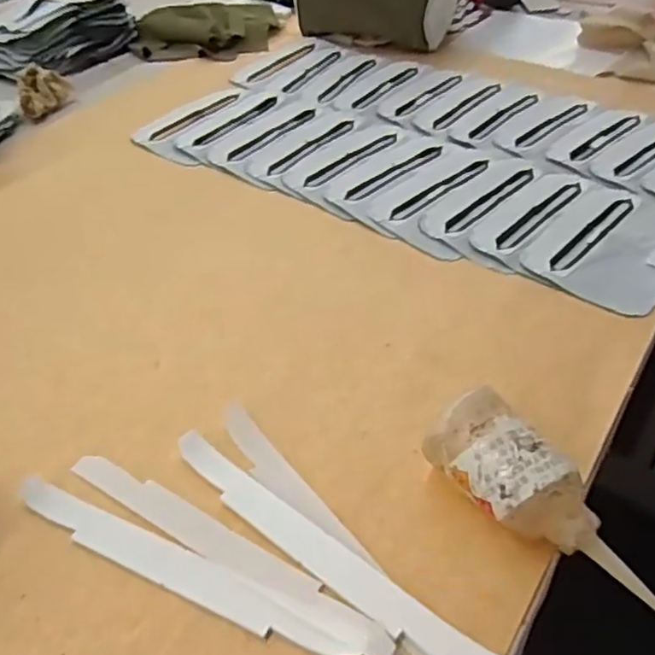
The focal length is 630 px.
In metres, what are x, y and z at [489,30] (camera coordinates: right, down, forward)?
(0.269, -0.492, 1.048)

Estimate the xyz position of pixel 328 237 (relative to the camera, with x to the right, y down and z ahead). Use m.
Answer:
(0.001, -0.093, 0.654)

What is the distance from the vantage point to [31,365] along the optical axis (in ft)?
1.765

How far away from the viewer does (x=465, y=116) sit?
32.19 inches

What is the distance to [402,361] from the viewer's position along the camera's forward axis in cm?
52.1

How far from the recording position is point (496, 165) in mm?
735

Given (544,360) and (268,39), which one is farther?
(268,39)

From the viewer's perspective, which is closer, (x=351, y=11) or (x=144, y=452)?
(x=144, y=452)

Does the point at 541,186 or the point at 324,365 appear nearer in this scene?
the point at 324,365

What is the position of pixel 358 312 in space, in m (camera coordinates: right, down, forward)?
(0.028, -0.013, 0.573)

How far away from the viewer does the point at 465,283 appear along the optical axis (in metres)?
0.594

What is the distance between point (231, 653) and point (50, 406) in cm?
25.6

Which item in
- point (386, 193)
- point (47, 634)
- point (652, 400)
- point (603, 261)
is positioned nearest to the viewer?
point (47, 634)

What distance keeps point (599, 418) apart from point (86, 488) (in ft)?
1.246

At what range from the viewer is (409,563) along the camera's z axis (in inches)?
15.76

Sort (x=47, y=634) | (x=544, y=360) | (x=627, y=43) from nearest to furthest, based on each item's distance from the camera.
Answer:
1. (x=47, y=634)
2. (x=544, y=360)
3. (x=627, y=43)

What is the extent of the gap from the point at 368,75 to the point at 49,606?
0.790 m

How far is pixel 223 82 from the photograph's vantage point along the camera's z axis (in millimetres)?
908

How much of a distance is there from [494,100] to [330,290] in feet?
1.419

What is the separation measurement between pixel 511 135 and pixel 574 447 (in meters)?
0.464

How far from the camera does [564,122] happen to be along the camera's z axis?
805 millimetres

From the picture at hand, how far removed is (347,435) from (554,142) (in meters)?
0.499

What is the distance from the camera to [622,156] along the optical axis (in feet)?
2.436
